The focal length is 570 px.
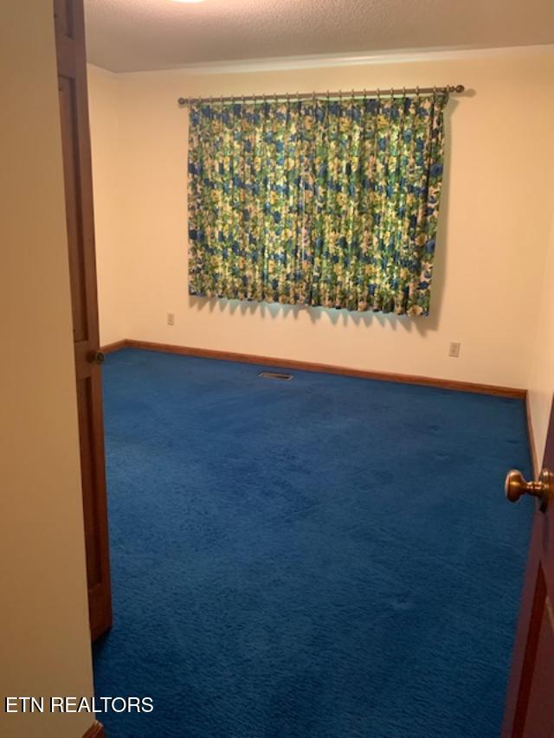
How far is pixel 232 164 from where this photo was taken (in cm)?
474

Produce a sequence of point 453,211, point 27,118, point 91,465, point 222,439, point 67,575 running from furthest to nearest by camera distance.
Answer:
point 453,211 → point 222,439 → point 91,465 → point 67,575 → point 27,118

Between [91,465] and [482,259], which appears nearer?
[91,465]

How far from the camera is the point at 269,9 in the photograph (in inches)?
128

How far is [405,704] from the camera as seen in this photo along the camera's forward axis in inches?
63.4

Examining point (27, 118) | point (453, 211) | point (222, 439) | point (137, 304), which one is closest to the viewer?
point (27, 118)

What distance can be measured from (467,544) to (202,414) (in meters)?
1.97

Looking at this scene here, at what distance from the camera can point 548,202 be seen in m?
4.02

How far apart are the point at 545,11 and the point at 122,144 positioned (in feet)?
11.6

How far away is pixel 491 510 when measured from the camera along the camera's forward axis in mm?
2707

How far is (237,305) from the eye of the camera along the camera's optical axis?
5.08m

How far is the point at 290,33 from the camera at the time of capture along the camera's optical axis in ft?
12.1

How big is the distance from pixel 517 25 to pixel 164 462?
3.30 meters

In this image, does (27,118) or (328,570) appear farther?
(328,570)

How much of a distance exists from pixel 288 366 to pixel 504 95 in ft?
8.60

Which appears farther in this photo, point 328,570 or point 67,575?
point 328,570

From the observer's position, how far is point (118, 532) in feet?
7.93

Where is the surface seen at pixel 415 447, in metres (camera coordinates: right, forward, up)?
(0.83, 3.41, -0.47)

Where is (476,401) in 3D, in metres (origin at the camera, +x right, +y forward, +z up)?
(1.50, 4.27, -0.24)

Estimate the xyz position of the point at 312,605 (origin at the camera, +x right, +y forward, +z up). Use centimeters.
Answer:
(13, 201, -84)

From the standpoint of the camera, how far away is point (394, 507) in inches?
106

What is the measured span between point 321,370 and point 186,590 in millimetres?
3038

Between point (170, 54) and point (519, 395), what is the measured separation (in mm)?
3721
